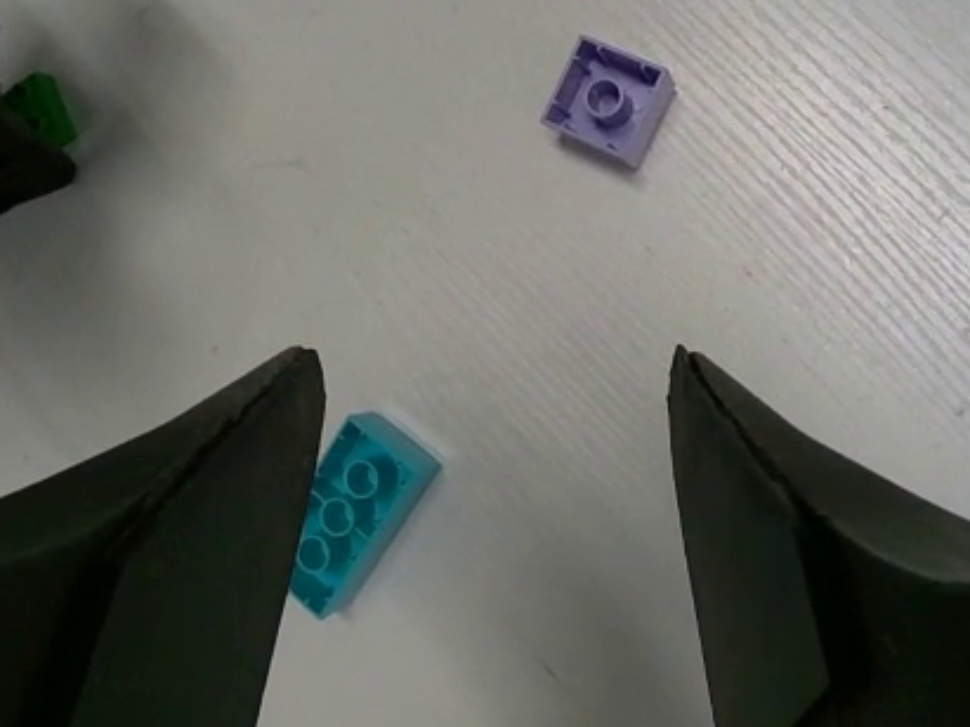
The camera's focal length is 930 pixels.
Q: With pixel x growing to the right, is the x of the cyan lego @ (374,477) minus the x of the purple lego @ (610,102) negative or positive?
A: negative
Q: Suppose the cyan lego @ (374,477) is to be moved into the purple lego @ (610,102)'s column of the photo. Is the needed shift toward the left?
A: no
